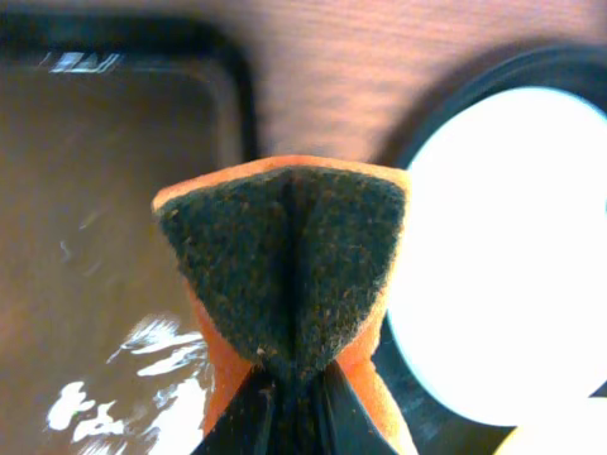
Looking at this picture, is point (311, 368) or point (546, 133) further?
point (546, 133)

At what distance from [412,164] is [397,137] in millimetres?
20

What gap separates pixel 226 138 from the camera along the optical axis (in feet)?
0.640

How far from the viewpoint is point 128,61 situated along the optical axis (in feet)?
0.590

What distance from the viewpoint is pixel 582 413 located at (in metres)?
0.263

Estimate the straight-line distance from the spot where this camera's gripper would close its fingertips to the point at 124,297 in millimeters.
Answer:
117

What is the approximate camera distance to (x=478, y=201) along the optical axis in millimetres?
234

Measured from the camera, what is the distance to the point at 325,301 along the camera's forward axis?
8.4 cm

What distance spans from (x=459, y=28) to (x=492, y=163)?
0.081 metres

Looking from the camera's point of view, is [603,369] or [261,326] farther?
[603,369]

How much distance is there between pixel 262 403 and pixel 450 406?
0.659 ft

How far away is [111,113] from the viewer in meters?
0.179

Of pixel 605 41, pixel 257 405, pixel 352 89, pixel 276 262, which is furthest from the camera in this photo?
pixel 605 41

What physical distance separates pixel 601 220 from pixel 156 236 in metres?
0.270

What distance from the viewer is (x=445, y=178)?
22.5cm

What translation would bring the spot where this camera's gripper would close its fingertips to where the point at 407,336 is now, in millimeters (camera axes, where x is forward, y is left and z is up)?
(128, -59, -25)

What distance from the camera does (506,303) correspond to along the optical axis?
244 millimetres

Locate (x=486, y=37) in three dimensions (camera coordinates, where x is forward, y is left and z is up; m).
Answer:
(0.244, -0.108, 0.112)

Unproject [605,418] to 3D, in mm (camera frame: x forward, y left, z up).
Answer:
(268, -195, -124)

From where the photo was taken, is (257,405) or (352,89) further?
(352,89)

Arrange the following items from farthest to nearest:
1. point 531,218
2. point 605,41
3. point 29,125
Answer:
point 605,41, point 531,218, point 29,125

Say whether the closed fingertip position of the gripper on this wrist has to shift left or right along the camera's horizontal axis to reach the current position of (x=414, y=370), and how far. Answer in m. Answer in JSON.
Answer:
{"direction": "right", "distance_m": 0.063}

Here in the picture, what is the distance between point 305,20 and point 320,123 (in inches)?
2.07

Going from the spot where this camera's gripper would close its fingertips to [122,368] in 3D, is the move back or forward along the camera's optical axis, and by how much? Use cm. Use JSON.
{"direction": "forward", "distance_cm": 8.8}

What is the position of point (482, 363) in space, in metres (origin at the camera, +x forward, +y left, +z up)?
(0.239, -0.104, -0.079)

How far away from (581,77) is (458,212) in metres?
0.121

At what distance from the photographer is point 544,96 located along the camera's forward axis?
246 mm
